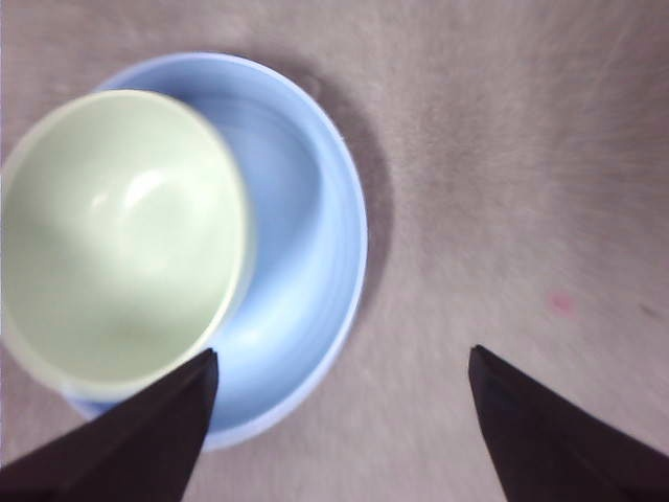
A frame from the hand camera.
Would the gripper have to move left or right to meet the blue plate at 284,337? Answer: left
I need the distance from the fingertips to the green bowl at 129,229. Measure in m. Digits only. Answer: 0.197
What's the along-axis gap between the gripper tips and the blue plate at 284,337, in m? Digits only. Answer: 0.111
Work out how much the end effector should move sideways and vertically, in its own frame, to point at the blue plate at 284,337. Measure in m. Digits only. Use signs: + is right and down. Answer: [-0.031, 0.061]
